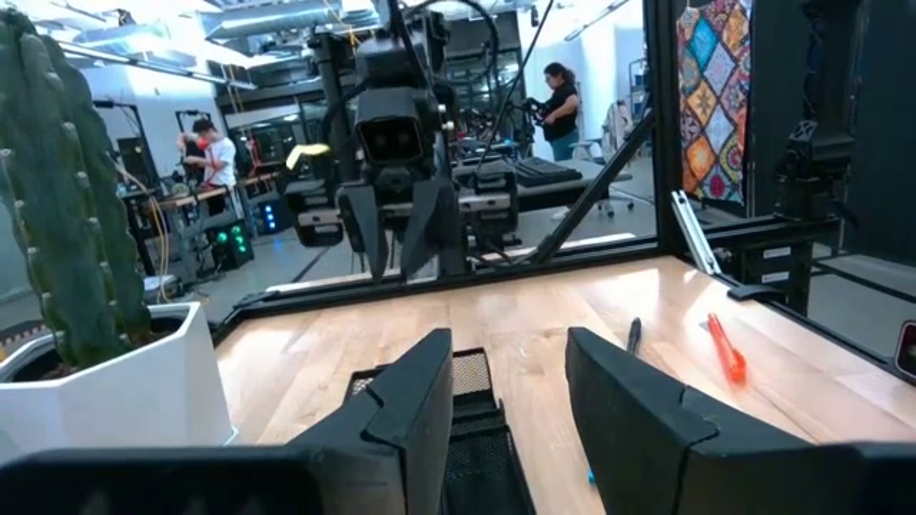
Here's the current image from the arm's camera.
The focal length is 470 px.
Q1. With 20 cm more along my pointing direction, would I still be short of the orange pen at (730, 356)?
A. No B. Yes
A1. B

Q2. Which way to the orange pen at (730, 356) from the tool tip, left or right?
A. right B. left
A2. A

